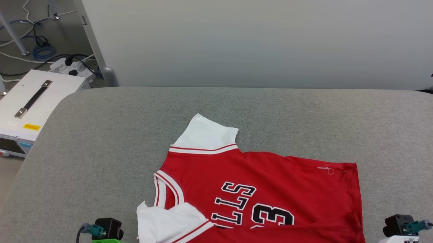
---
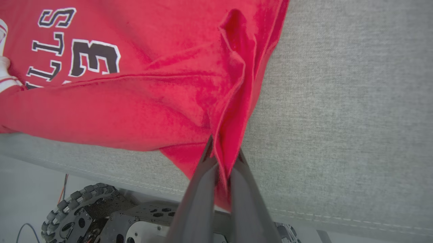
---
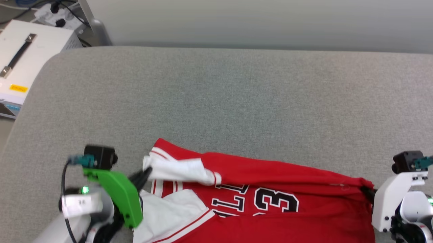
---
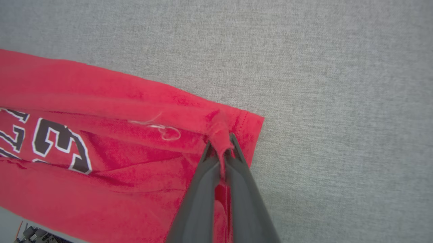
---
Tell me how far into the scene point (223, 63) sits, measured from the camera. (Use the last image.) approx. 13.4cm
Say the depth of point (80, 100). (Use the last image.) approx. 13.3cm
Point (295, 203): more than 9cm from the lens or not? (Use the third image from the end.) yep
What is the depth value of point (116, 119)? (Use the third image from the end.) approx. 14.3cm
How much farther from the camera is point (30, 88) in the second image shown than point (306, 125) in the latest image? 5.9cm
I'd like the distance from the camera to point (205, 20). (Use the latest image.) approx. 14.0cm
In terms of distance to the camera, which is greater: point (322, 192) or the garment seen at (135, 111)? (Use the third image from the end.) the garment seen at (135, 111)
